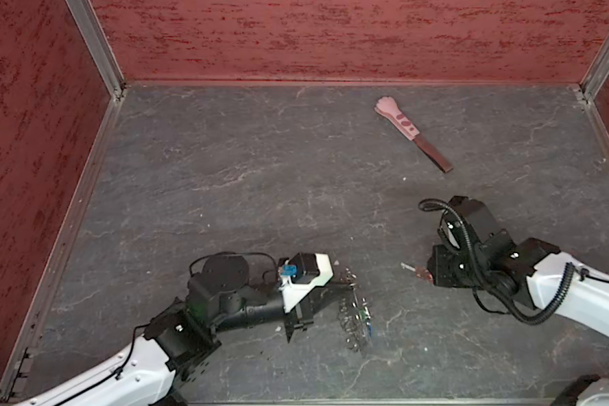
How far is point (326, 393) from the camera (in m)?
0.799
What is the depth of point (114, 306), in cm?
88.2
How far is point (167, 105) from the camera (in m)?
1.205
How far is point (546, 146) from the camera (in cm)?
112.9
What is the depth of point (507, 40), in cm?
117.0
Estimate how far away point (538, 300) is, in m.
0.613
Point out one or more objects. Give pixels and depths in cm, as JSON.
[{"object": "pink handled knife", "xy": [386, 106], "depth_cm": 115.3}]
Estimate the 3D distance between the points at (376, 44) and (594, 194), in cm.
57.7
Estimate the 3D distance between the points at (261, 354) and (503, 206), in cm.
55.3
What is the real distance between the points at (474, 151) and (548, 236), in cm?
23.6
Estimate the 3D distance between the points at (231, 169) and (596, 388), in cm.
75.5
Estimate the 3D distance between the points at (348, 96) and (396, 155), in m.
0.208
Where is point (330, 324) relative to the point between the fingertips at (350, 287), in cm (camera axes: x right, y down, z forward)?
-2.8, 10.9, 14.4
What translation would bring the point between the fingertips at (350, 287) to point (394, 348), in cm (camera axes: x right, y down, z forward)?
8.0, 13.9, 11.8
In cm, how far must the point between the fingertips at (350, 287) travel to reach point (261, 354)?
23.4
